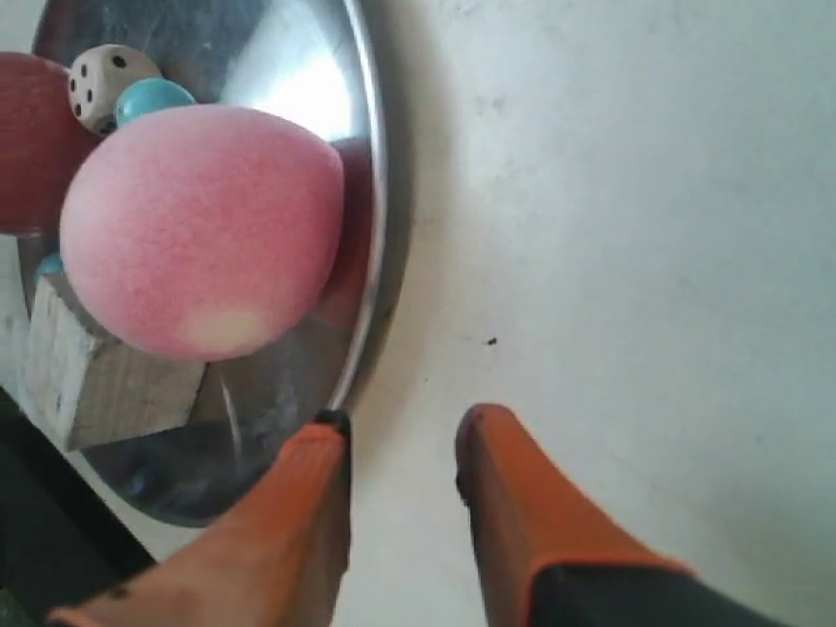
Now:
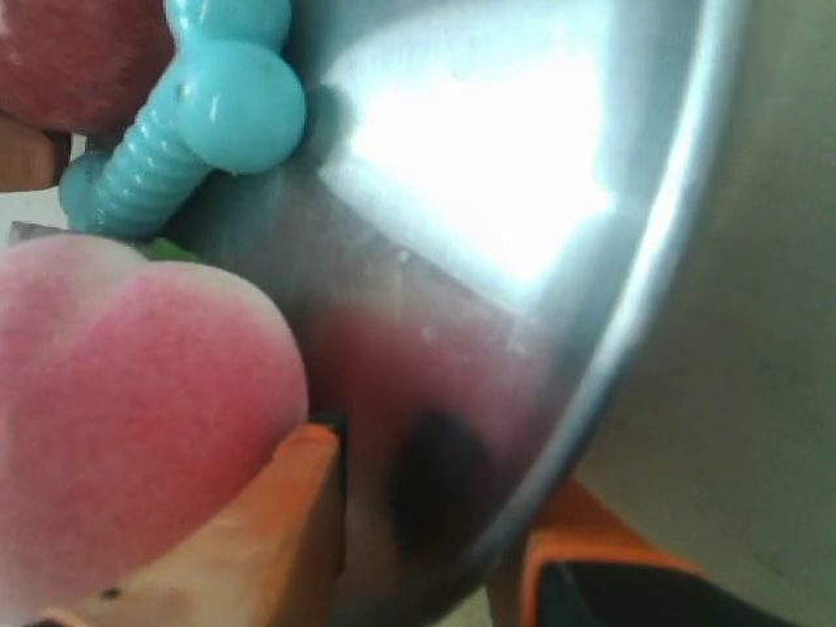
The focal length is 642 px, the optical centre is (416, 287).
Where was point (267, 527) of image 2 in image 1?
on the gripper
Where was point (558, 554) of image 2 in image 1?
on the gripper
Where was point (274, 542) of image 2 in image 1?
on the gripper
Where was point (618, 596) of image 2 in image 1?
on the gripper
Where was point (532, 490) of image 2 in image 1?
on the gripper
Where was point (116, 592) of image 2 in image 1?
on the gripper
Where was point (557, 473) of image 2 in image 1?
on the gripper
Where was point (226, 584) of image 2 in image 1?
on the gripper
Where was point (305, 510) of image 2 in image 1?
on the gripper
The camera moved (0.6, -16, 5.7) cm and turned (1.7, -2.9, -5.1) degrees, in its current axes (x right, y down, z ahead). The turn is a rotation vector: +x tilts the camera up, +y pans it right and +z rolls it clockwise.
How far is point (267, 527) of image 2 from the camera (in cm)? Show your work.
Match in image 1: it moves with the camera, so can't triangulate
Depth by eye ≈ 7.7 cm
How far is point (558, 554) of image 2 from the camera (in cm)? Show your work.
Match in image 1: it moves with the camera, so can't triangulate
Depth by eye ≈ 7.3 cm
